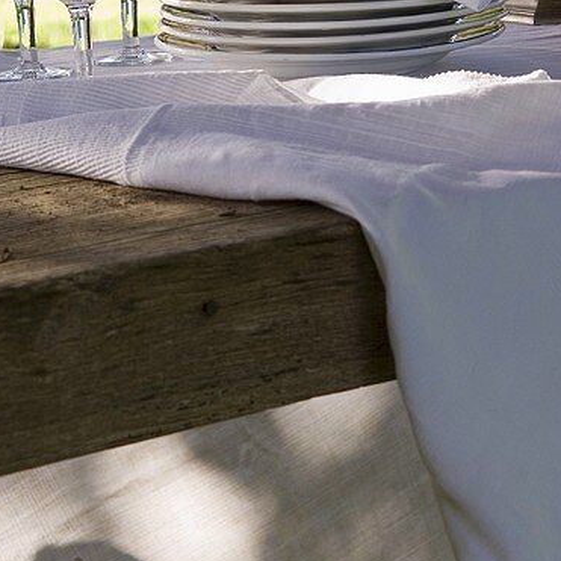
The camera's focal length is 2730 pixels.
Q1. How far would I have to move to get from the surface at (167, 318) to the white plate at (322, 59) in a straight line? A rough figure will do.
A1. ~0.4 m

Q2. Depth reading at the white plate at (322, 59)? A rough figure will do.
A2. ~1.9 m

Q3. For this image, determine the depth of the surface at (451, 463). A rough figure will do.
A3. ~1.6 m

